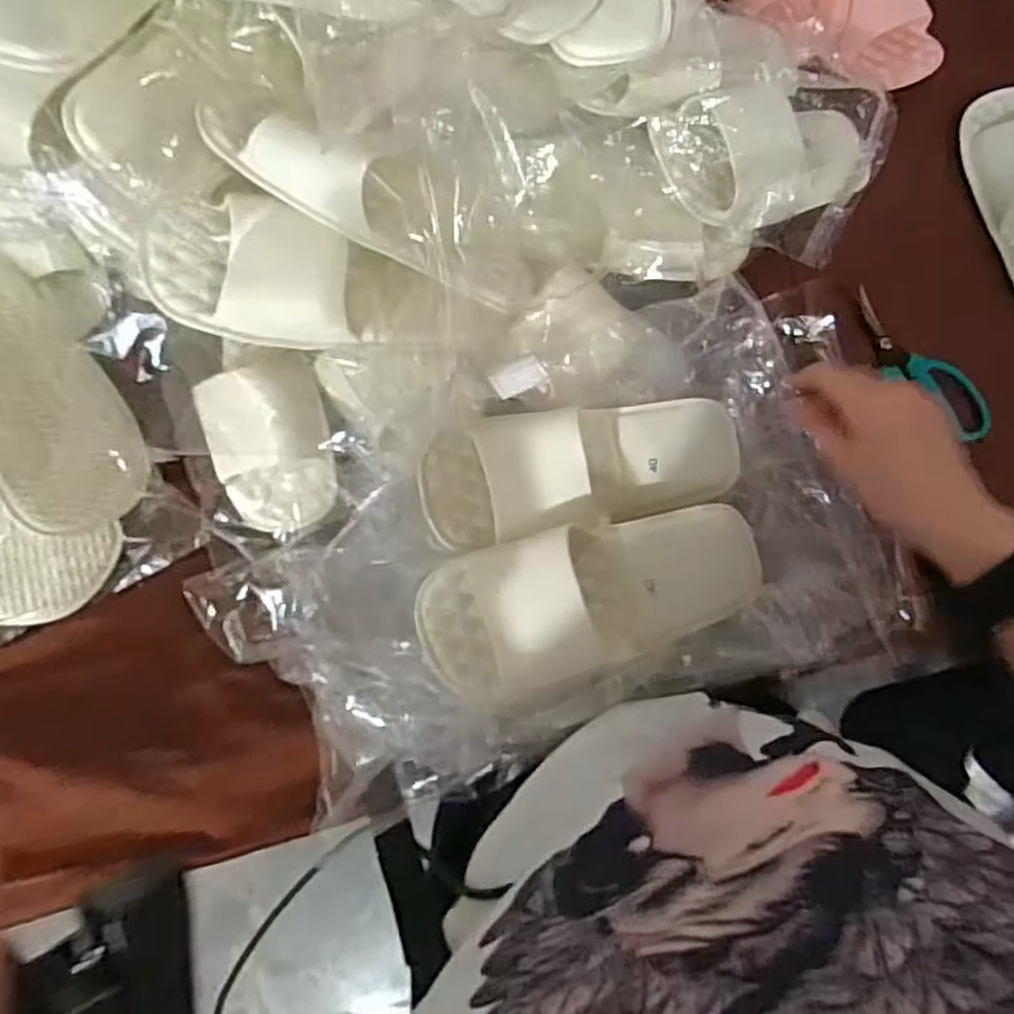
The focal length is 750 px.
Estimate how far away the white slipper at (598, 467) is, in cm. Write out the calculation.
Edge pixels: (420, 496), (737, 434)
Actual size across the line of sight ≈ 23.2 cm
Apparent size = sqrt((737 - 420)^2 + (496 - 434)^2) = 323 px
Depth = focal length * actual size / apparent size = 750 * 23.2 / 323 = 53.9 cm
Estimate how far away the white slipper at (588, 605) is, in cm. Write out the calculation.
Edge pixels: (422, 653), (755, 542)
Actual size across the line of sight ≈ 23.6 cm
Apparent size = sqrt((755 - 422)^2 + (653 - 542)^2) = 351 px
Depth = focal length * actual size / apparent size = 750 * 23.6 / 351 = 50.4 cm
